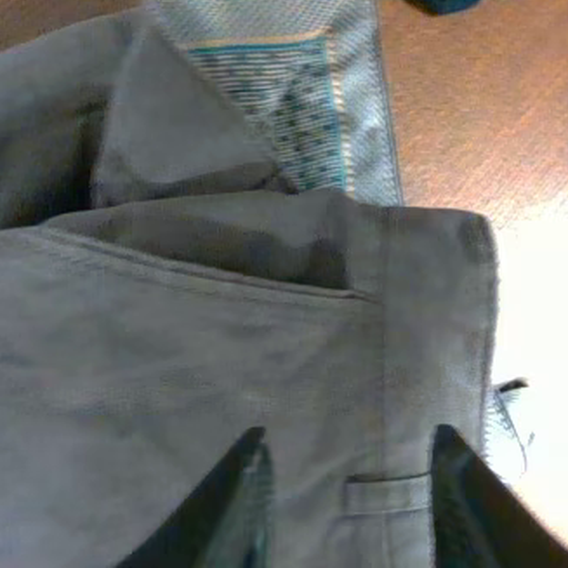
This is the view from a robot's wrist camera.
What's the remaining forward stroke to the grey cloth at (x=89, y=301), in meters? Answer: roughly 0.055 m
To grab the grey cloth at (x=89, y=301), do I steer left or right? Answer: left
